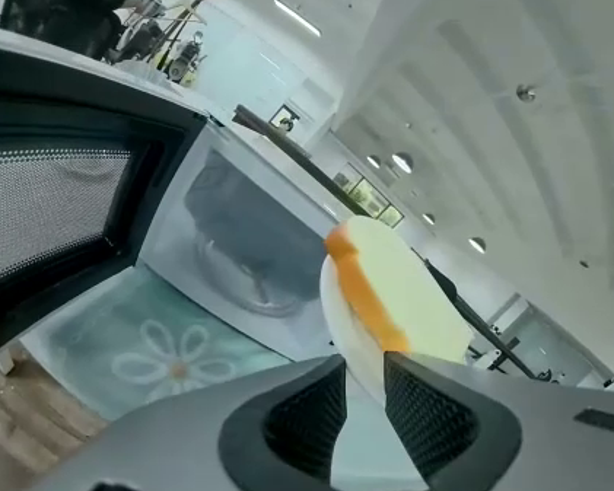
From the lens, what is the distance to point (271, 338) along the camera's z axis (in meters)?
0.355

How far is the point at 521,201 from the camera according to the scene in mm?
2914

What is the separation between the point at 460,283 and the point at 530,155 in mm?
3790

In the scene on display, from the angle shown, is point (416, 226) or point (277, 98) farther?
point (416, 226)

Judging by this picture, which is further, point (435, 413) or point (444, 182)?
point (444, 182)

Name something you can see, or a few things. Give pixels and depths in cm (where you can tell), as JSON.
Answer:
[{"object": "food", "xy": [394, 297]}, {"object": "plate", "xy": [343, 318], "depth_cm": 12.3}]

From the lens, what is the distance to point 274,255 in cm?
42.5

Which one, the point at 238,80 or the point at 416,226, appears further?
the point at 416,226

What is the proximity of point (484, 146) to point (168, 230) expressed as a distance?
444.9 cm

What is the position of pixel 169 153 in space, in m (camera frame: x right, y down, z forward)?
(-0.153, -0.098, 0.225)

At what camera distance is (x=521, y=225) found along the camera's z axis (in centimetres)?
330.9

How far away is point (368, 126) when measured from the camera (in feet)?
16.233

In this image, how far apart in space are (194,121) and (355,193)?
588.9cm

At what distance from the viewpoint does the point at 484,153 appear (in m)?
2.954

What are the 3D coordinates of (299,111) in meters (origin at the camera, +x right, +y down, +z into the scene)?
(-0.249, -2.758, 4.223)

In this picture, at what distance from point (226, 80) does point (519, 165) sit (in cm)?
546.5

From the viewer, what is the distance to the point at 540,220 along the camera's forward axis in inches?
108.17

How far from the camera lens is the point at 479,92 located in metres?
2.143
